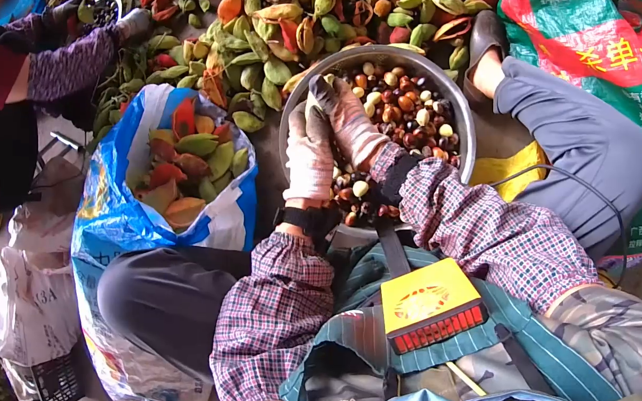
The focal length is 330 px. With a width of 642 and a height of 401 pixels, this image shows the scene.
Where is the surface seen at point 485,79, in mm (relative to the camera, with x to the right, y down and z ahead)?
(305, -233, 531)

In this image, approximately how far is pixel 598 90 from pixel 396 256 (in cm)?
50.0

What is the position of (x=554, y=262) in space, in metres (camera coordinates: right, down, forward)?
(0.210, 0.058, 0.238)

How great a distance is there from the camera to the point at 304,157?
0.386 m

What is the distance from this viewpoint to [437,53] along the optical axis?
593mm

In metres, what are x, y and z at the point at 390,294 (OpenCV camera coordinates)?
(0.068, 0.096, 0.316)

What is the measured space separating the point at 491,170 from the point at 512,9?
0.330 metres

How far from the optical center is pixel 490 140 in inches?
24.22

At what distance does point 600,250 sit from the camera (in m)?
0.294

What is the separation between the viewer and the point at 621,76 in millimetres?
334

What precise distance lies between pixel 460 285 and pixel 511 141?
0.452m

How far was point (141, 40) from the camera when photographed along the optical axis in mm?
690

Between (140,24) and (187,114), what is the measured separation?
32.6 centimetres

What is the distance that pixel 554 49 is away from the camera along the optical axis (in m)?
0.441

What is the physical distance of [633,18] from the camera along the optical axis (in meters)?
0.325

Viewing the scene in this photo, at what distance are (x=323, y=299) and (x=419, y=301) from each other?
137 mm

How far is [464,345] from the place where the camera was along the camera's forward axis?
0.218 metres
